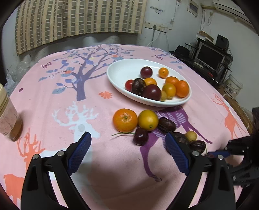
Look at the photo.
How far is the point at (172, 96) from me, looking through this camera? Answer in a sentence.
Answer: The depth of the point at (172, 96) is 9.0in.
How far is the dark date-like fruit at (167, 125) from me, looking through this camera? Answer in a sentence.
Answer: The depth of the dark date-like fruit at (167, 125) is 6.3in.
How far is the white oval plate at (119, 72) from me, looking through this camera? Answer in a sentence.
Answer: The depth of the white oval plate at (119, 72) is 11.9in.
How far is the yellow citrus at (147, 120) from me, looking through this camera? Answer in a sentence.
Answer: The depth of the yellow citrus at (147, 120) is 6.3in.
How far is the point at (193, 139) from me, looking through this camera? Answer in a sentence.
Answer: The depth of the point at (193, 139) is 6.0in.
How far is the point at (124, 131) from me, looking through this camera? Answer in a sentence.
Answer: The depth of the point at (124, 131) is 6.3in.
